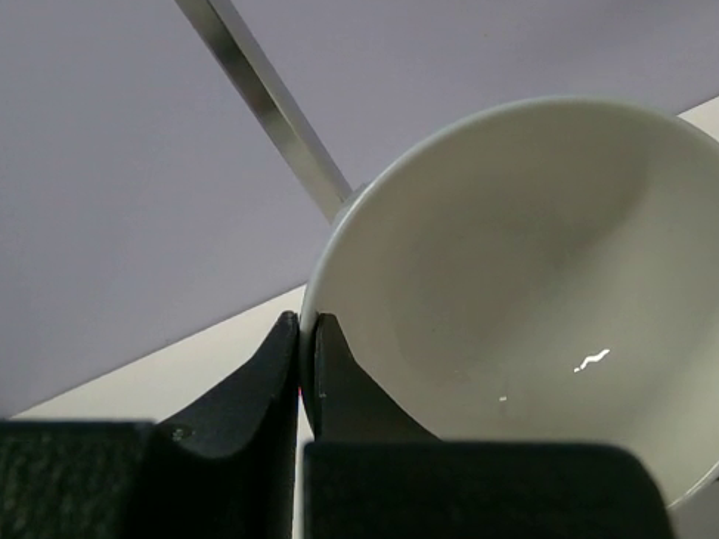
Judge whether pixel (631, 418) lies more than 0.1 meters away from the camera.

yep

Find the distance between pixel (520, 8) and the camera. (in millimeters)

311 millimeters

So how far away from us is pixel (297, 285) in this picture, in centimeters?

42.7 centimeters

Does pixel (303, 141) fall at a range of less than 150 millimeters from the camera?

nope

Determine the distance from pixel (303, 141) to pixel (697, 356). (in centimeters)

13.5 centimeters

